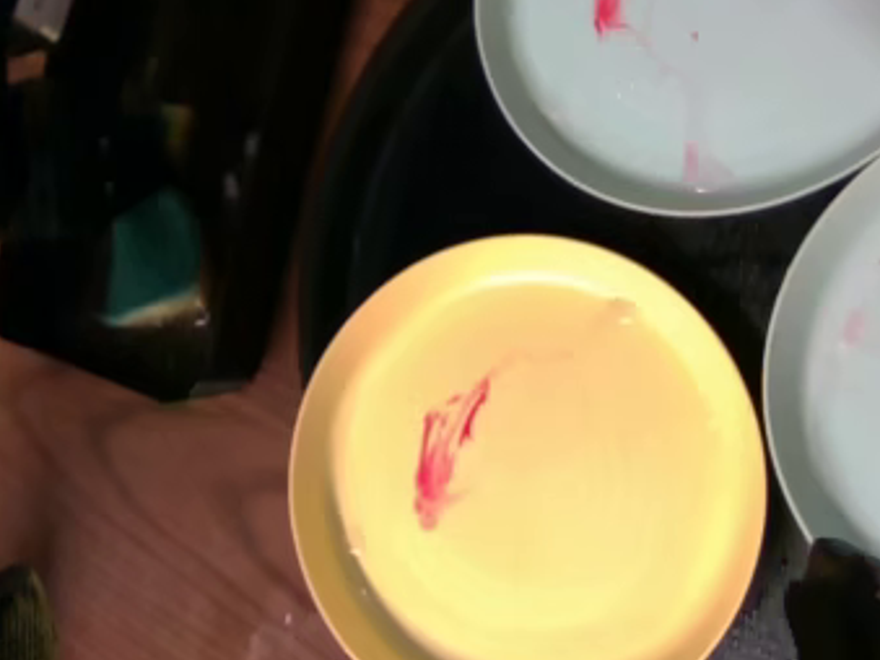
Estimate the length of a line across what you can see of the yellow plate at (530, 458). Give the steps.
Real span ~ 18.4 cm
Edge pixels: (292, 488), (764, 488)
Apparent span = 764 - 292 = 472 px
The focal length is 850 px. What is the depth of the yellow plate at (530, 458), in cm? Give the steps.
Distance = focal length * real span / apparent span = 850 * 18.4 / 472 = 33.1 cm
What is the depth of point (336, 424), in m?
0.364
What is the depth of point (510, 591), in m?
0.325
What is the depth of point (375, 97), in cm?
39.2
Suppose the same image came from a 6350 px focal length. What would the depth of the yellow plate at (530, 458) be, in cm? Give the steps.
Distance = focal length * real span / apparent span = 6350 * 18.4 / 472 = 247.5 cm
